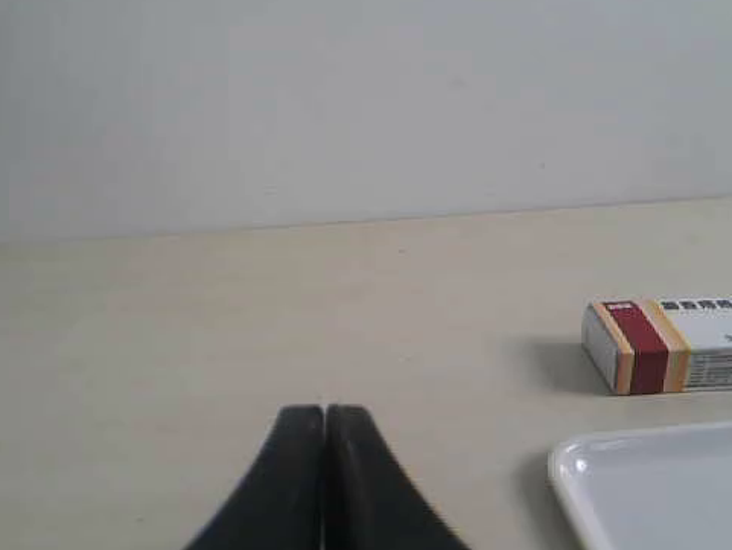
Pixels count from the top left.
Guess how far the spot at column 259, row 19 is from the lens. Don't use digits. sixty centimetres
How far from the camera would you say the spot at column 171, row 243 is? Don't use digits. sixty-eight centimetres
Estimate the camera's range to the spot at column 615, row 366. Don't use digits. forty-six centimetres
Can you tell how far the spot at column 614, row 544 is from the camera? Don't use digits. thirty-six centimetres
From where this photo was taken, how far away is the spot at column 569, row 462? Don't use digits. forty centimetres
